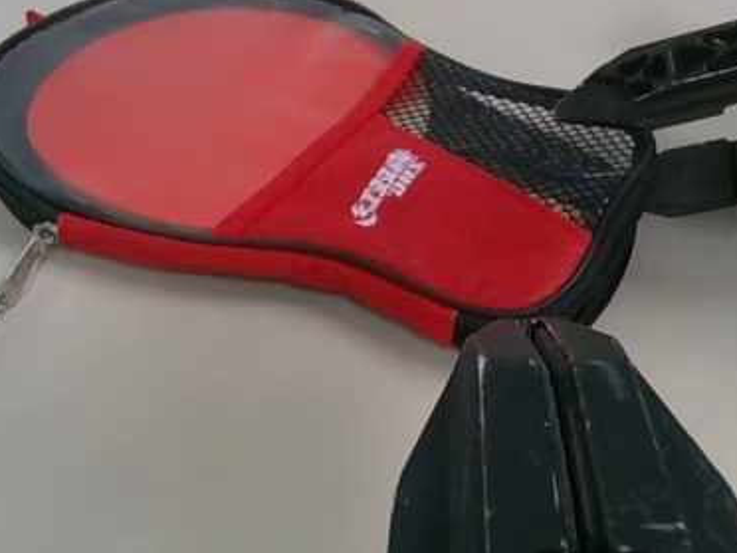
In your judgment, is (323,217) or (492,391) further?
(323,217)

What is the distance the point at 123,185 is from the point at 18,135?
0.05 meters

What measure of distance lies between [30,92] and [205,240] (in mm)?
120

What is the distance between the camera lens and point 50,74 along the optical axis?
13.27 inches

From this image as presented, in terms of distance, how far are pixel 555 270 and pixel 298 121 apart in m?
0.12

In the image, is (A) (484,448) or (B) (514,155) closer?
(A) (484,448)

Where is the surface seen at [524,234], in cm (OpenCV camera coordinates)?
(5.2, -1.4, 25.7)

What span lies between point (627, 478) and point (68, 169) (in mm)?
271

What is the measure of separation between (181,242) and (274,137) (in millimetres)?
64

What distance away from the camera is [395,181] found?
28.1 cm

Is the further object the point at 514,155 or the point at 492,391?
the point at 514,155

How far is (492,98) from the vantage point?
1.009ft

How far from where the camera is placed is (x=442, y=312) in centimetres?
23.5

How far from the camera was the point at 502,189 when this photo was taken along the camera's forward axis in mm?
273

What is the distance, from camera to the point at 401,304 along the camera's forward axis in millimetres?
243

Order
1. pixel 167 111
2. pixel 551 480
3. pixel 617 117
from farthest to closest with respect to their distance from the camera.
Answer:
pixel 167 111
pixel 617 117
pixel 551 480

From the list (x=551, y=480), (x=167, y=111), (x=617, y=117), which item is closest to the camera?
(x=551, y=480)

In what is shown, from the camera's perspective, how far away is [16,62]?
0.34m

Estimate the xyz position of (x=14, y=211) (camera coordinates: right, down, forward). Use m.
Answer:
(-0.121, -0.023, 0.285)

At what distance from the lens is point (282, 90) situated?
1.078 ft

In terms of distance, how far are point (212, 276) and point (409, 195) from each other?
72mm

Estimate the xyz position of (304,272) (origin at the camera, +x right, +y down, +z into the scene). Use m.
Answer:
(-0.020, -0.001, 0.257)

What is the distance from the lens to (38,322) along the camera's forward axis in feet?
0.84
